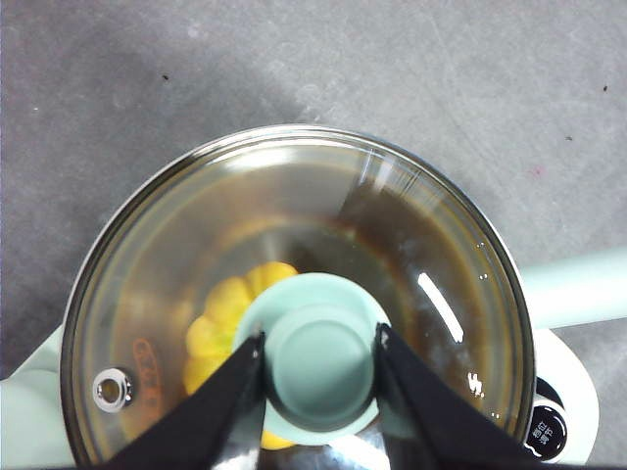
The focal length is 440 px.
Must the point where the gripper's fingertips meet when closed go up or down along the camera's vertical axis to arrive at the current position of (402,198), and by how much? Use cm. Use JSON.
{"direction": "up", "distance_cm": 4.4}

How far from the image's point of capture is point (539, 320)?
19.3 centimetres

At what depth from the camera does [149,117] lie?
305mm

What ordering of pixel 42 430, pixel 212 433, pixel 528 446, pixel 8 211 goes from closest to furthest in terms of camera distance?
pixel 212 433 < pixel 42 430 < pixel 528 446 < pixel 8 211

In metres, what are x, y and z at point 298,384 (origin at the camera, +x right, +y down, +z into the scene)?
(-0.005, 0.036, 0.107)

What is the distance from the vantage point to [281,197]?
0.166 m

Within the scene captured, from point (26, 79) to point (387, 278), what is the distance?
0.944 ft

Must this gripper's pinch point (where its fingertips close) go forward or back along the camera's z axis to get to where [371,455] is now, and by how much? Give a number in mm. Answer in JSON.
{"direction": "forward", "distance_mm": 26}

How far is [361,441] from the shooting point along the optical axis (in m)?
0.150

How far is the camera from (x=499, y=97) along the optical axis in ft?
1.088

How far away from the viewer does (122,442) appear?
145 millimetres

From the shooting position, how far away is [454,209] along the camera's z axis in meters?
0.167

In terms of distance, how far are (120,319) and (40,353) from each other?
0.104 meters

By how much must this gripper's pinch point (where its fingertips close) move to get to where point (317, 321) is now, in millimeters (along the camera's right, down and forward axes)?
(-2, -8, -13)

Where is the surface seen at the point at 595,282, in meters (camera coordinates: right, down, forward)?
(0.119, 0.021, 0.195)

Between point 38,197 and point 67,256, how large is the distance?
1.71 inches

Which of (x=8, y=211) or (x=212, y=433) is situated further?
(x=8, y=211)

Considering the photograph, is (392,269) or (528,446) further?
(528,446)

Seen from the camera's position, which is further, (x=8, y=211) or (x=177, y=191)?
(x=8, y=211)

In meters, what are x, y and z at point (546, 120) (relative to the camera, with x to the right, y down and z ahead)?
(0.167, -0.085, 0.332)

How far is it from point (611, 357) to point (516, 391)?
0.685 ft

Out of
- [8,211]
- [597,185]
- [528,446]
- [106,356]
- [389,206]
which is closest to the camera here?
[106,356]

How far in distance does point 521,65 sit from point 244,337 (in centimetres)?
31.5

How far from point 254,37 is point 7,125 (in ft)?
0.579

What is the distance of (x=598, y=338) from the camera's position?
31.2 cm

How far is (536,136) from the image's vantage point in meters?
0.330

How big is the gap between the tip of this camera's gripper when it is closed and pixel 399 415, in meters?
0.034
